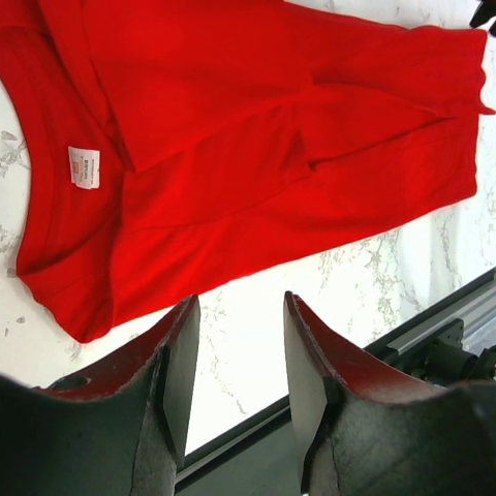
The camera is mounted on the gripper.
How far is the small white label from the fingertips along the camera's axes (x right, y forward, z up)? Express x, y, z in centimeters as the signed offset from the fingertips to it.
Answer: -10.3, 11.8, 7.8
